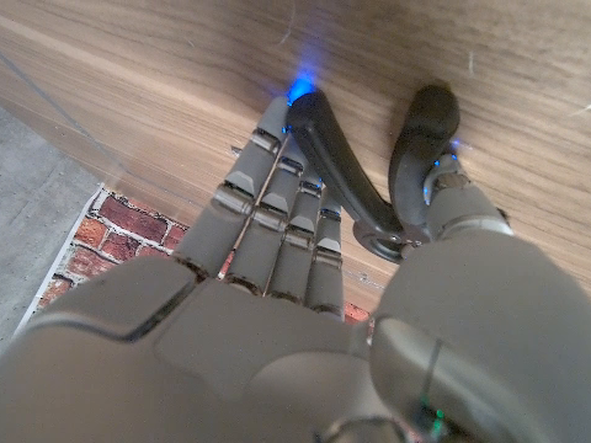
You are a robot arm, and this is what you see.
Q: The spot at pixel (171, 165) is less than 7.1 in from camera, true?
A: No.
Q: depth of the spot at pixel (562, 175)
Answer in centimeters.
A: 11
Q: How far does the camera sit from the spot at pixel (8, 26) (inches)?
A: 9
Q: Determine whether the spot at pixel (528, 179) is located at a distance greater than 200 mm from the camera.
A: No.
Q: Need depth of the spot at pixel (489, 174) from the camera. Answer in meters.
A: 0.13
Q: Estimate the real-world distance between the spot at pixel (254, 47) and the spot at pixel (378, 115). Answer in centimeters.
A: 6
